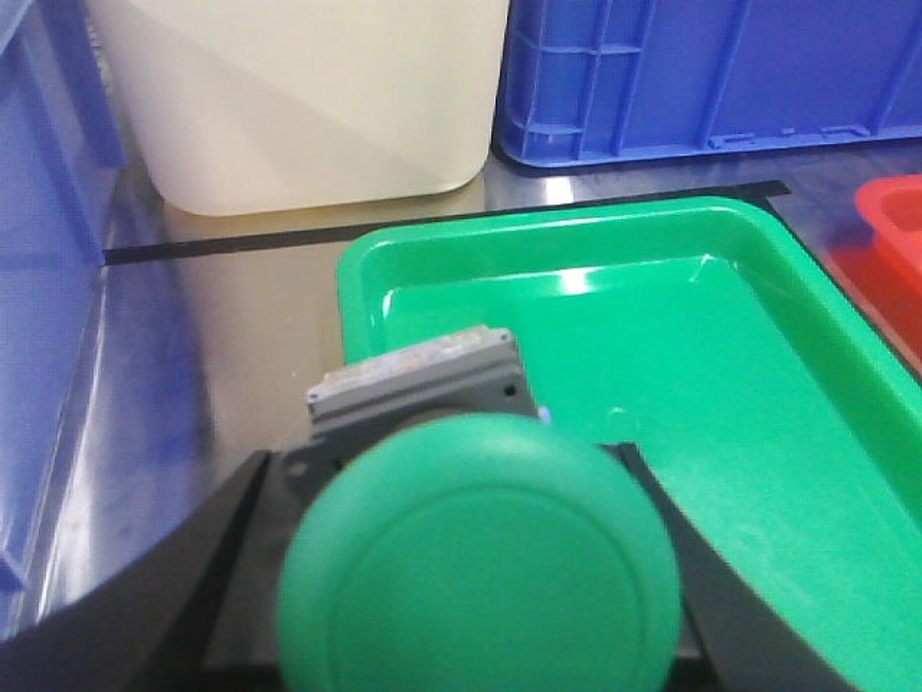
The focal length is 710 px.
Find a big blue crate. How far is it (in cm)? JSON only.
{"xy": [610, 80], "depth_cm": 46.6}
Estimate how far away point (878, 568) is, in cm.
29.6
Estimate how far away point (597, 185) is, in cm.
49.2
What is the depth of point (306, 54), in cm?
38.6
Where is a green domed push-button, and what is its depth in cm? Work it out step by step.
Pixel: (484, 554)
Edges: (288, 552), (672, 552)
Size in pixels = 672 − 288 = 384 px
True size ≈ 4.0 cm
Depth = focal length × true size / size in pixels = 710 × 4.0 / 384 = 7.4 cm
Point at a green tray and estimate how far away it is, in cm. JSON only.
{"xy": [680, 330], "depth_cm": 39.4}
